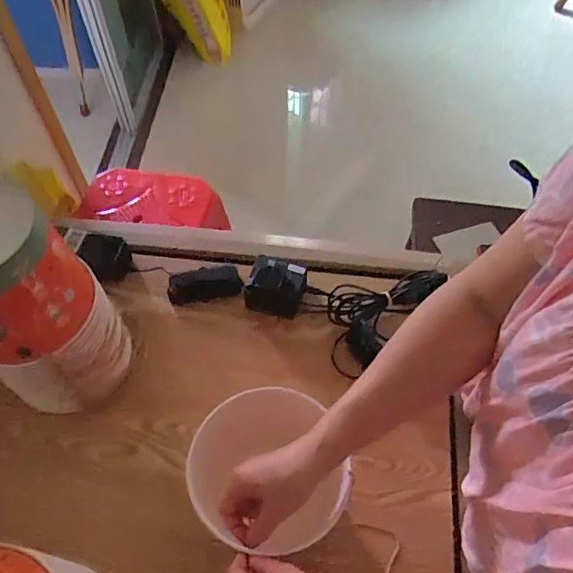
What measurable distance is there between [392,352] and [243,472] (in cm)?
17.7

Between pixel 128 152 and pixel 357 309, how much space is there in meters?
1.751

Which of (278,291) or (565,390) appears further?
(278,291)

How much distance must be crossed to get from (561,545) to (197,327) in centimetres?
54.0

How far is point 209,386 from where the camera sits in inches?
27.02

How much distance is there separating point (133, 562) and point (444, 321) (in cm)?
44.6

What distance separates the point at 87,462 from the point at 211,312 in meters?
0.270

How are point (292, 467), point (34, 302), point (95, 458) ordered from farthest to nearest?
point (95, 458), point (34, 302), point (292, 467)

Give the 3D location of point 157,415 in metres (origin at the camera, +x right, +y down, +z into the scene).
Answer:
(-0.173, 0.174, 0.650)

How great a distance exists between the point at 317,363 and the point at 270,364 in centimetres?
6.7

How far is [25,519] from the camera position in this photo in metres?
0.580

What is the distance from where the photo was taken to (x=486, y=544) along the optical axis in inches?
16.44

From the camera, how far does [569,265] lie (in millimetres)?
337

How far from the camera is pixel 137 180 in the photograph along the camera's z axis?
3.741 feet

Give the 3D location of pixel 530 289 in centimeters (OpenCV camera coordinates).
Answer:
(18.2, 0.4, 38.4)

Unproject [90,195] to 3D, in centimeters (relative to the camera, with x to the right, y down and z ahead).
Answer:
(-46.1, -20.8, 118.4)

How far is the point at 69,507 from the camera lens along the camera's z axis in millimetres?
592

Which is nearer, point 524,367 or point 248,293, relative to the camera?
point 524,367

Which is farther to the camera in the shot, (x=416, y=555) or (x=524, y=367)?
(x=416, y=555)

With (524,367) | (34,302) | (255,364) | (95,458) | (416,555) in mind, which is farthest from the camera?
(255,364)

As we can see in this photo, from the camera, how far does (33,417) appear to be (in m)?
0.667

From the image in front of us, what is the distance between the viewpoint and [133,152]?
2183 mm

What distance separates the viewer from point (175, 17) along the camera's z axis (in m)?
2.376
